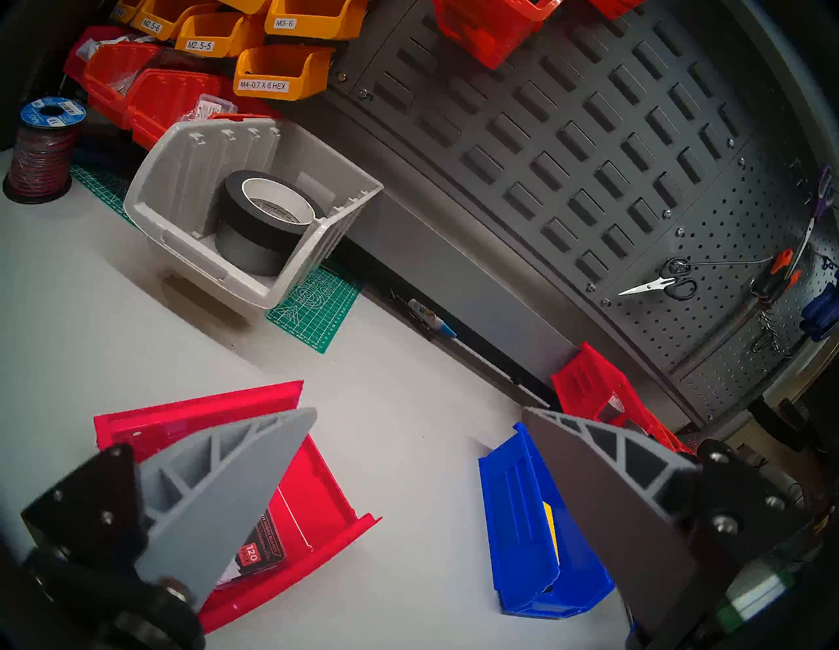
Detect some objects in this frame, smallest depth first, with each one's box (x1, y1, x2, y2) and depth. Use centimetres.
- red plastic bin: [94, 381, 380, 633], 21.8 cm
- clear plastic bin: [124, 118, 382, 317], 24.0 cm
- blue plastic bin: [478, 423, 614, 619], 24.7 cm
- red plastic bin: [126, 69, 279, 149], 26.7 cm
- red plastic bin: [434, 0, 561, 69], 27.3 cm
- black tape roll: [218, 170, 325, 254], 27.9 cm
- yellow plastic bin: [234, 44, 334, 101], 34.0 cm
- green cutting mat: [71, 165, 361, 354], 40.4 cm
- scissors: [618, 257, 698, 301], 42.6 cm

